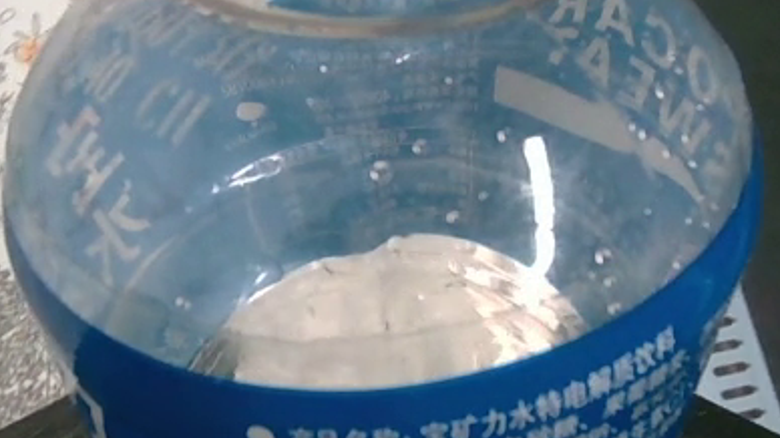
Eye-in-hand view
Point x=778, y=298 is zero inches above the tabletop.
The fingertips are eight inches off the tabletop.
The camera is fourteen inches above the tabletop.
